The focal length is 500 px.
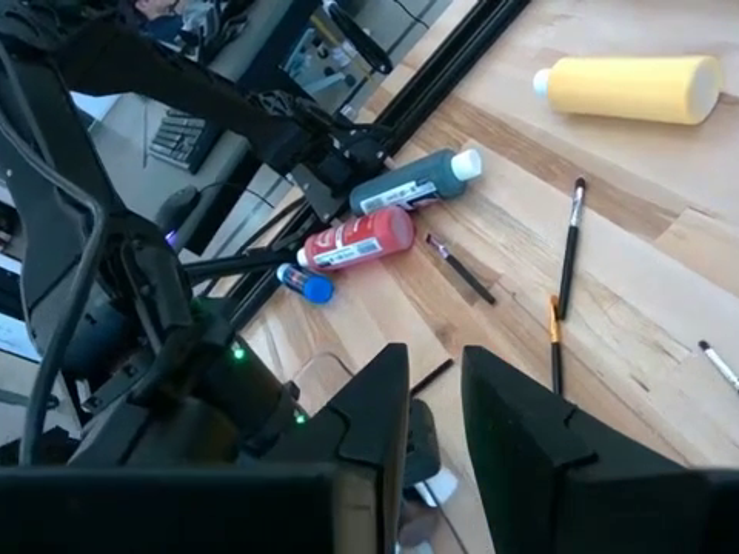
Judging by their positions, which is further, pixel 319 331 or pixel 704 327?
pixel 319 331

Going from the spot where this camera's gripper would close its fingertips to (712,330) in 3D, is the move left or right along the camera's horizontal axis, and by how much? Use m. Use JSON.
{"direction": "right", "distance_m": 0.205}

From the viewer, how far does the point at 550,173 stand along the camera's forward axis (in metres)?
0.47

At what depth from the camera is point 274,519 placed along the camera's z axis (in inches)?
1.43

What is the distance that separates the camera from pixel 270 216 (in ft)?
2.75

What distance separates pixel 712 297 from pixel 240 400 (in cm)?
30.4

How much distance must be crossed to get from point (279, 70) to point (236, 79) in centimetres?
8.2

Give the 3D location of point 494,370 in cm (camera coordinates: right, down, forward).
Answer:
(2.3, 1.7, 9.0)

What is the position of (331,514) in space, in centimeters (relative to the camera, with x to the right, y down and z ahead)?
(-0.3, 1.7, 3.6)

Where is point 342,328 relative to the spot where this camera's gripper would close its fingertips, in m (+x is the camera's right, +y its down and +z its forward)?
(-0.045, 0.040, 0.462)

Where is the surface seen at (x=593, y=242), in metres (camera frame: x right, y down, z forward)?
(0.183, -0.028, 0.400)

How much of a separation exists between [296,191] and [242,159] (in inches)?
6.65

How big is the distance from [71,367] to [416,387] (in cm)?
28.3

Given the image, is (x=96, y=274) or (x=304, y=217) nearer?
(x=96, y=274)

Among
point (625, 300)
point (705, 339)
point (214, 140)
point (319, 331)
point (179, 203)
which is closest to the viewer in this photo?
point (705, 339)

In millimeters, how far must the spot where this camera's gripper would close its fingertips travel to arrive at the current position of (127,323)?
200

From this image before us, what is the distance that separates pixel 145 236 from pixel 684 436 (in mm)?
334

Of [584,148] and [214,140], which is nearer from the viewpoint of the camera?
[584,148]

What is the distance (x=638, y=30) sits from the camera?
47.9cm

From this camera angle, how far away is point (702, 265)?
33.2 cm

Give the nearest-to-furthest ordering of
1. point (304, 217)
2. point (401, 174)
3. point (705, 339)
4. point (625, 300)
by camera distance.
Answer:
point (705, 339), point (625, 300), point (401, 174), point (304, 217)

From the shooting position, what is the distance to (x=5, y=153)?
30.2cm

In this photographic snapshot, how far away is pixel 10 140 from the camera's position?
299 millimetres

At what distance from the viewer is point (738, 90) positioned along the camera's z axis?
376 mm

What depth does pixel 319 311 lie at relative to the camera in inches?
24.27

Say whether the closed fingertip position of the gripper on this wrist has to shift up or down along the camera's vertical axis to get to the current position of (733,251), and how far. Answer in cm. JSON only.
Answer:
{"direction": "up", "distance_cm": 3.6}

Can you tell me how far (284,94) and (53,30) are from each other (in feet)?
0.96
